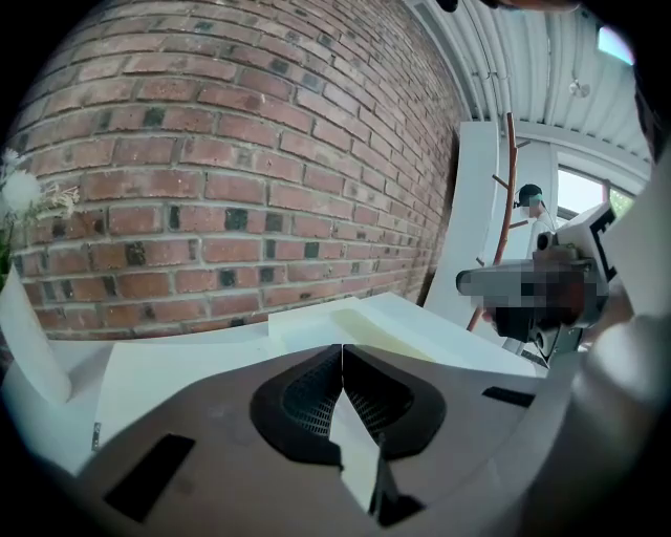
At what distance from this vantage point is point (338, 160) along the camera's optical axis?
0.356 metres

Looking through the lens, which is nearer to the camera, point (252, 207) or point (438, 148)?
point (252, 207)

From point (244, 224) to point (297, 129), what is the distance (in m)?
0.230

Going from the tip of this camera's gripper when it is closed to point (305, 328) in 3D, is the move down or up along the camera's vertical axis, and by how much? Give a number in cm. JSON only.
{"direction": "down", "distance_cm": 8.4}

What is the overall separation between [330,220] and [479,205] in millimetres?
973

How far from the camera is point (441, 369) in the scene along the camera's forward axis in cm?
5.5

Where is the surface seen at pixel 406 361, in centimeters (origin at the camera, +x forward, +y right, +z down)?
(7.0, 3.5, 4.8)

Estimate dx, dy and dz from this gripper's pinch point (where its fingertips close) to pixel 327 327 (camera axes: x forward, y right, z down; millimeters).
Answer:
(254, -34, 91)

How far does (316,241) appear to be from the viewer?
396mm

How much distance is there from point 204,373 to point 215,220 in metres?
0.256

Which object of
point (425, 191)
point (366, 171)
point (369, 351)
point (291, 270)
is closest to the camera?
point (369, 351)

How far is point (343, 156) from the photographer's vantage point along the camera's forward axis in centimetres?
36.1

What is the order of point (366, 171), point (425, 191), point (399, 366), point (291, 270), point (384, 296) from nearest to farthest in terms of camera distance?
point (399, 366)
point (291, 270)
point (366, 171)
point (384, 296)
point (425, 191)

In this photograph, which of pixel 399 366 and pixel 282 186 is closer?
pixel 399 366

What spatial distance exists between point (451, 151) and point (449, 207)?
0.410 m

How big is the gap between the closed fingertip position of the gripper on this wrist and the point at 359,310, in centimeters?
26.6

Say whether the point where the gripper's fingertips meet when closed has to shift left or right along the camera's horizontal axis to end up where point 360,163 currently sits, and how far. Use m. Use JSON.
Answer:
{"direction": "right", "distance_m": 0.053}

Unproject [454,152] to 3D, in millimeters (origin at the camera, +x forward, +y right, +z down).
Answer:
(866, 864, -859)

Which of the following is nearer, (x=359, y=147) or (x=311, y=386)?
(x=311, y=386)

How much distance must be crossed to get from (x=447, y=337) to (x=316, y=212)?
50.7 centimetres

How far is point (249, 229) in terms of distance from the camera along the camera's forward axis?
284 millimetres

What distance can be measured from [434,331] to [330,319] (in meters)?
0.322

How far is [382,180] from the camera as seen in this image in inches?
18.87

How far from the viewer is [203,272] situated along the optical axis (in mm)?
249

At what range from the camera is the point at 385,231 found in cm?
57.1

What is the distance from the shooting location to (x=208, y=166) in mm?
197

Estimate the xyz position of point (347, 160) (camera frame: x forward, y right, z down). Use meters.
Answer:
(0.372, 0.024, -0.282)
